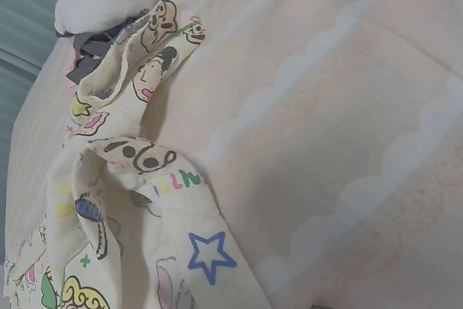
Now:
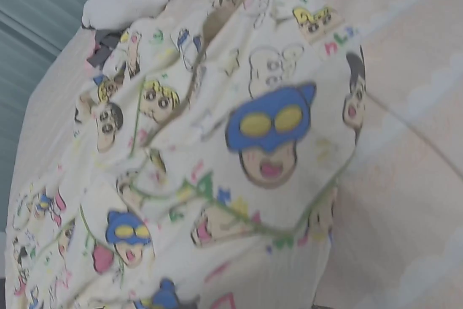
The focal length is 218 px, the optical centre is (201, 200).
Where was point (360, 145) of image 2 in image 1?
moved
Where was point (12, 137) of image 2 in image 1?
[2, 167]
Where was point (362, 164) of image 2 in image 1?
moved
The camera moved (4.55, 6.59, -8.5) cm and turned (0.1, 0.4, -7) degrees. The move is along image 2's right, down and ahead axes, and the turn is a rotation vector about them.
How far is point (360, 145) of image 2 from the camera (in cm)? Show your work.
Same point in image 1: it moved, so can't triangulate
Depth ≈ 10.9 cm
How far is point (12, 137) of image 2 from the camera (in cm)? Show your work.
Same point in image 1: (2, 167)
Lens distortion: too large to triangulate
Depth ≈ 120.7 cm
